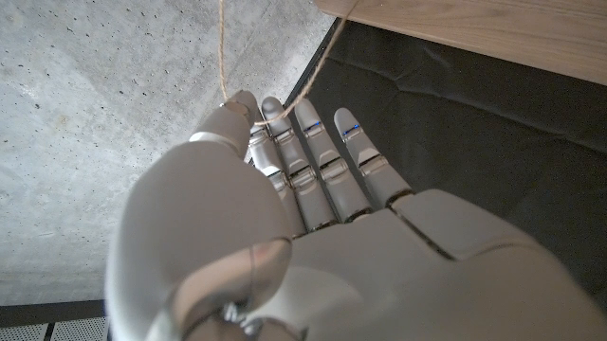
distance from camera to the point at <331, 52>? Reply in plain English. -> The depth of the point at <331, 52> is 71.7 cm.
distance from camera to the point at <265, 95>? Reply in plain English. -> The depth of the point at <265, 95> is 83.8 cm.
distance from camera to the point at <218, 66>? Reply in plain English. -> The depth of the point at <218, 66> is 71.0 cm.
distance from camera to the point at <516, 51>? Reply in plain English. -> The depth of the point at <516, 51> is 33.4 cm.
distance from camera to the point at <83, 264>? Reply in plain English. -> The depth of the point at <83, 264> is 88.9 cm.
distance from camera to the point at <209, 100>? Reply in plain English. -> The depth of the point at <209, 100> is 75.7 cm.
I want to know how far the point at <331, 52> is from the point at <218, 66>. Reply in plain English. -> Measured point to point, the point at <331, 52> and the point at <218, 66> are 38.4 cm apart.
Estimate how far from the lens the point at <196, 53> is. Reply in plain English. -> The point at <196, 53> has a depth from the camera of 66.4 cm.
